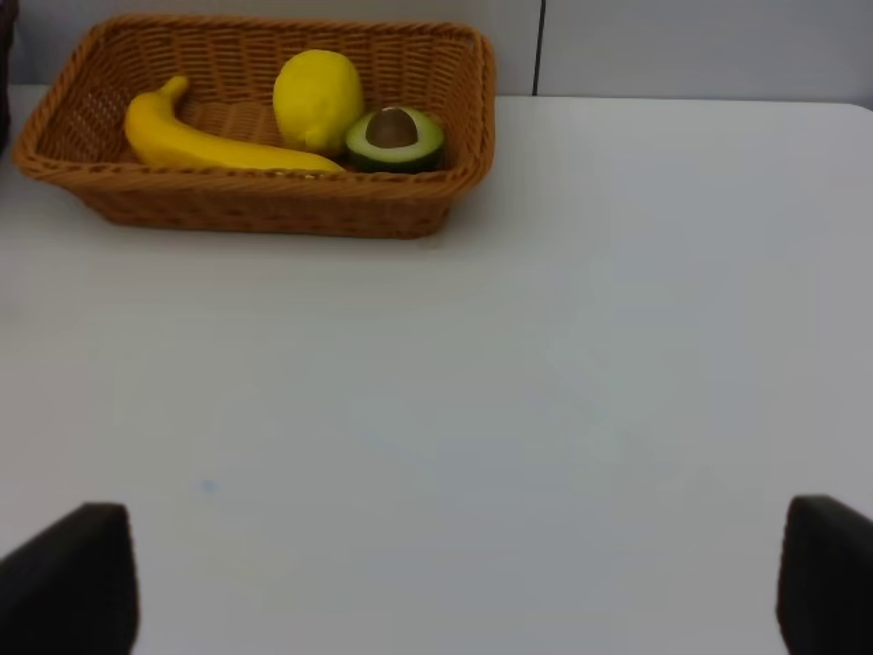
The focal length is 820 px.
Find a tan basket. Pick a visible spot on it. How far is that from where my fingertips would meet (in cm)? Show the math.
Where the fingertips would meet: at (466, 544), depth: about 12.0 cm
Tan basket: at (261, 210), depth: about 52.2 cm
Ahead = object depth - fingertip depth = 52.2 - 12.0 = 40.2 cm
Right of the fingertips: about -11.4 cm
Down from the fingertips: about -10.8 cm
Distance = sqrt(ahead^2 + right^2 + down^2) = sqrt(40.2^2 + (-11.4)^2 + (-10.8)^2) = 43.2 cm
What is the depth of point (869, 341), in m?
0.486
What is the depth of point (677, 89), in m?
0.664
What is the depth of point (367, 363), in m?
0.476
